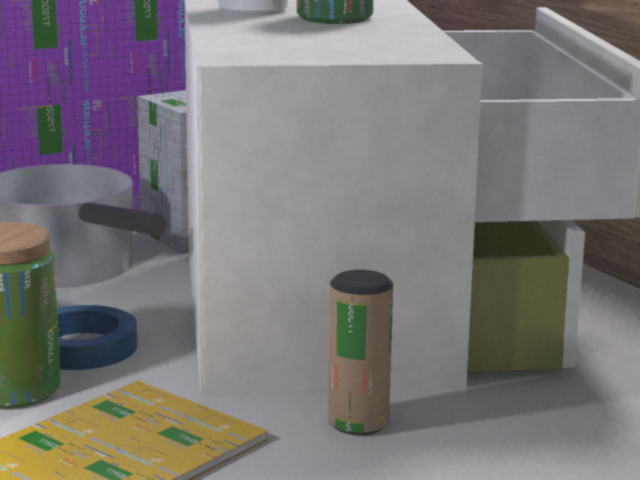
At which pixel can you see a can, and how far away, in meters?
[360, 351], 1.163 meters

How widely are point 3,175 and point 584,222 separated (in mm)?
689

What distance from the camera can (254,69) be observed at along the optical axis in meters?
1.173

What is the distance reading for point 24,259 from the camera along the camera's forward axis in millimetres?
1196

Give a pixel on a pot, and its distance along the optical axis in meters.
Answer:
[82,222], 1.510 meters

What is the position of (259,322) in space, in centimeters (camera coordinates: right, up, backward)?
(-5.4, -7.3, -124.4)

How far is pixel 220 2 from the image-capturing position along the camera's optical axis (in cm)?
143.6

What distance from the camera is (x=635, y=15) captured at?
5.099ft

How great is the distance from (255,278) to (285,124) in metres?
0.141

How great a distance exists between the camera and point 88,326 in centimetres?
140.1

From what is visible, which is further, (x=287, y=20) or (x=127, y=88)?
(x=127, y=88)

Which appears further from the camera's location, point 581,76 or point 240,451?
point 581,76

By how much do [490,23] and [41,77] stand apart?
665 mm

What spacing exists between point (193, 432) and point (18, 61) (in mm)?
983

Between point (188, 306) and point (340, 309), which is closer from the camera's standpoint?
point (340, 309)

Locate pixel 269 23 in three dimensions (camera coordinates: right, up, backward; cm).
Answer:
(-5.0, 21.4, -138.1)

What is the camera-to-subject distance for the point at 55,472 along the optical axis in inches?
43.36

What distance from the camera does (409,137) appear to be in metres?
1.207

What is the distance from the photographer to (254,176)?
1.201 metres
